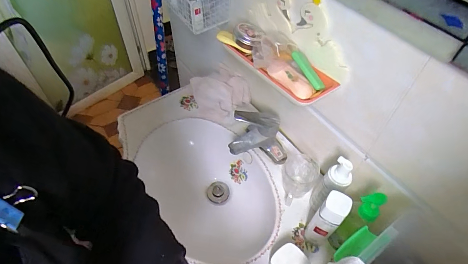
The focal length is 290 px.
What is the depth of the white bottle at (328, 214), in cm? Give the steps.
Endpoints: (345, 194), (310, 242)
Physical span: about 10.8 cm
Span in pixels = sqrt((345 - 310)^2 + (242 - 194)^2) = 59 px
Distance = focal length * physical span / span in pixels = 290 * 10.8 / 59 = 53.1 cm
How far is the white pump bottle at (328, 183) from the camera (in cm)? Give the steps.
Endpoints: (351, 161), (311, 209)
Physical span: about 12.2 cm
Span in pixels = sqrt((351 - 311)^2 + (209 - 161)^2) = 62 px
Distance = focal length * physical span / span in pixels = 290 * 12.2 / 62 = 57.1 cm
